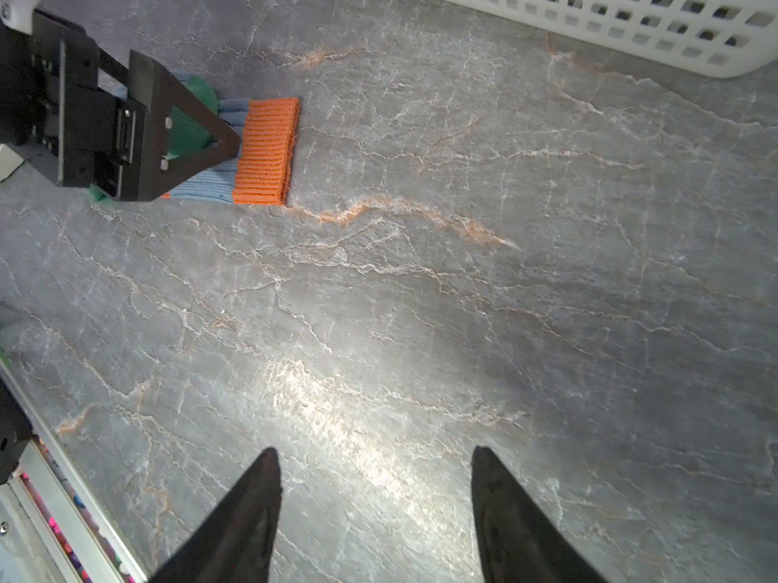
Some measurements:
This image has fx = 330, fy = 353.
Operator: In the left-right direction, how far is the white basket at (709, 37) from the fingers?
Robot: 13.9 cm right
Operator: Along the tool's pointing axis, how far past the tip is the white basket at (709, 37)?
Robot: 10.2 cm
